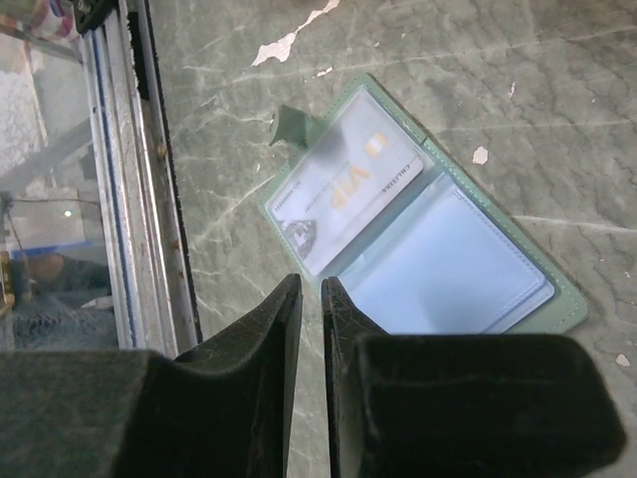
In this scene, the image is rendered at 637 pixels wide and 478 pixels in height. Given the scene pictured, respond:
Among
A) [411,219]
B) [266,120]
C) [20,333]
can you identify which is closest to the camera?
[411,219]

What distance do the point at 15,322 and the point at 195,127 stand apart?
47.2 cm

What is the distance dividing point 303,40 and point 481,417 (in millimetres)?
246

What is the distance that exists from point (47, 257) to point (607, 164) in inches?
22.38

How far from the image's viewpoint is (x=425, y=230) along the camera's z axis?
0.601ft

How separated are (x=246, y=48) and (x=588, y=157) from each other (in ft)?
0.716

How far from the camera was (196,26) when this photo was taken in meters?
0.300

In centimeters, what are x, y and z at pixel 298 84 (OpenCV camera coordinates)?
(-1.7, -9.3, 23.9)

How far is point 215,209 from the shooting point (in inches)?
11.23

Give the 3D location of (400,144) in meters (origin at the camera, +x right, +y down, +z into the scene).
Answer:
(0.036, -0.044, 0.191)

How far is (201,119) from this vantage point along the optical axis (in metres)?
0.295

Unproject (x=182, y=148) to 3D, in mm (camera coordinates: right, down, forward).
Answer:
(-114, -69, 310)

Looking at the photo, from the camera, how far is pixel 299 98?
23.9cm

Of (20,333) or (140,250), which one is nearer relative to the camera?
(140,250)

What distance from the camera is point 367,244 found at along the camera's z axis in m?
0.201

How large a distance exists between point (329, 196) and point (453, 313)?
87mm

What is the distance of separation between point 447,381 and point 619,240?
0.493 feet

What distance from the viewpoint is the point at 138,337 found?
1.134 ft

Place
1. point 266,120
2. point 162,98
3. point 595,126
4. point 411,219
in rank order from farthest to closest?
point 162,98 → point 266,120 → point 411,219 → point 595,126

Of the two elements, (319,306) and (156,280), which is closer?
(319,306)

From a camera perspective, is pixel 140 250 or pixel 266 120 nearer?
pixel 266 120

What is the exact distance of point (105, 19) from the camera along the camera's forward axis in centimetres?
38.7

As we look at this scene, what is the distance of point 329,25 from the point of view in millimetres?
225
